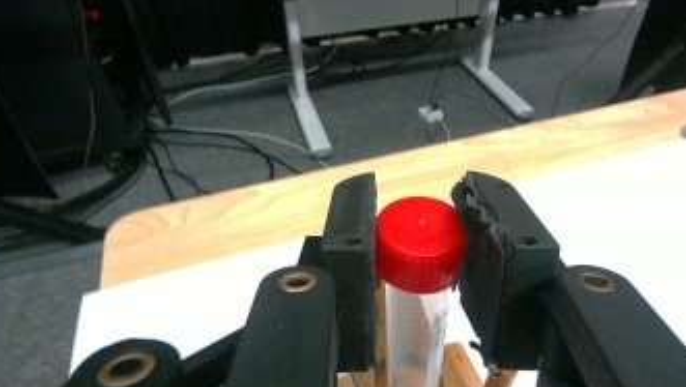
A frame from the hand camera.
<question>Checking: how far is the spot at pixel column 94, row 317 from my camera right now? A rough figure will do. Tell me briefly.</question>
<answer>Roughly 1 ft from the viewpoint.</answer>
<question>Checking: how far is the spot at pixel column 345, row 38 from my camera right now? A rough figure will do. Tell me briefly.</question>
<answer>Roughly 7 ft from the viewpoint.</answer>
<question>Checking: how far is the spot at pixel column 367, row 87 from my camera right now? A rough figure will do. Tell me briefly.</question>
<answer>Roughly 6 ft from the viewpoint.</answer>
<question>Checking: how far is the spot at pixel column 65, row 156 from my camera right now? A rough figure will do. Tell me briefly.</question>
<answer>Roughly 4 ft from the viewpoint.</answer>
